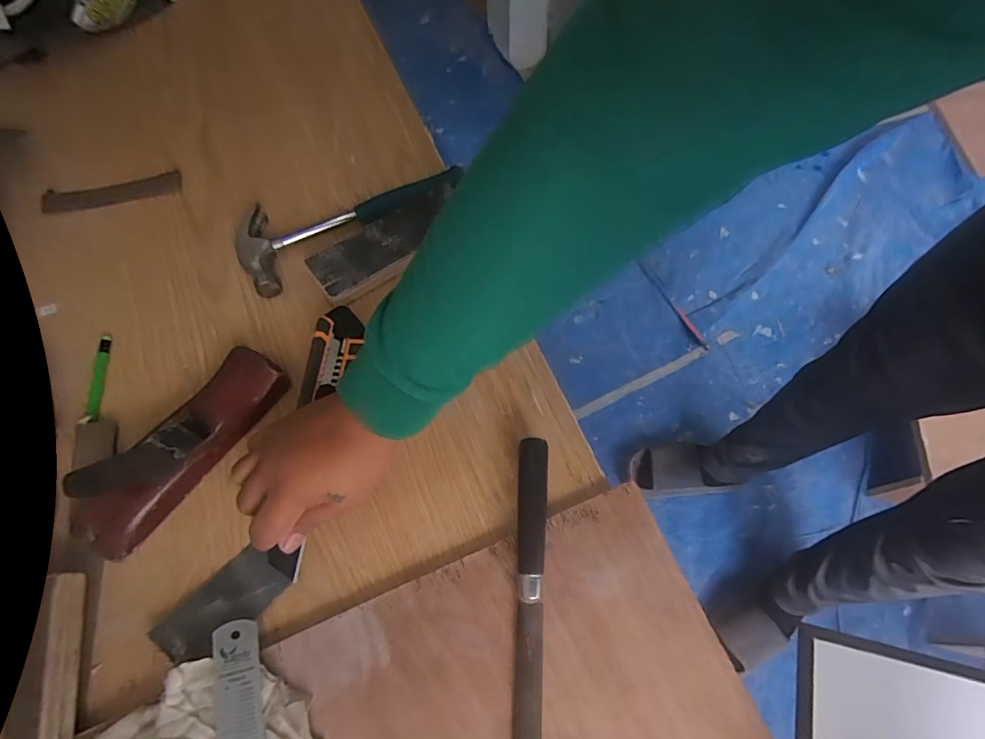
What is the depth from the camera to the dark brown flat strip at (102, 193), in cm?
51.7
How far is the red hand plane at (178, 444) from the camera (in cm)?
38.4
